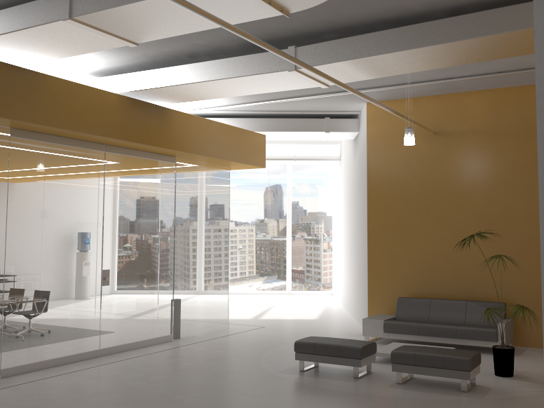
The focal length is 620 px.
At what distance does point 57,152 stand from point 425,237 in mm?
6559

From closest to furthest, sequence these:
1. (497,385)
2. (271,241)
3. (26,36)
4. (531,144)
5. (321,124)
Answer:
(26,36), (497,385), (531,144), (321,124), (271,241)

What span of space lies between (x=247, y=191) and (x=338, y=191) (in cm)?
342

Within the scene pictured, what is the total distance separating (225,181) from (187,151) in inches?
76.7

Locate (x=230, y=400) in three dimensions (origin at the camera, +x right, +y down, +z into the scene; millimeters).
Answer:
(-461, 2215, 7086)

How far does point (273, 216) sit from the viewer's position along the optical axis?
20199mm

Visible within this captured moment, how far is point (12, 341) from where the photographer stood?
8.37 meters

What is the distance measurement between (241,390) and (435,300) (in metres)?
4.76

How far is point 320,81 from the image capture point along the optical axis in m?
8.64

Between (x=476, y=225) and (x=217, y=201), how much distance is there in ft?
16.2

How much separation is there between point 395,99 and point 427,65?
4017 mm

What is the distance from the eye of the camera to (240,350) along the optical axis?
403 inches

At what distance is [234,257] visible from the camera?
2014cm

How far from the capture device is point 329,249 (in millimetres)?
20109

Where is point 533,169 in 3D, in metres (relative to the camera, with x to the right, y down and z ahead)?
(4.49, -0.60, 10.57)

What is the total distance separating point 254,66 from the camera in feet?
27.4

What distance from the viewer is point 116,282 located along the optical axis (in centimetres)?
999

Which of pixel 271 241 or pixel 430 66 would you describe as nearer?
pixel 430 66

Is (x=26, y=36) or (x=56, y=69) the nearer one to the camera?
(x=26, y=36)

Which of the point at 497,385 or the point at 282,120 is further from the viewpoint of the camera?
the point at 282,120

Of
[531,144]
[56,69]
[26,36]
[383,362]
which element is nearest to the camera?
[26,36]

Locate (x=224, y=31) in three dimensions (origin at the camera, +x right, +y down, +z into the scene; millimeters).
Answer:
(-614, -2243, 8022)

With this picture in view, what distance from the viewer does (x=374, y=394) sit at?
736cm
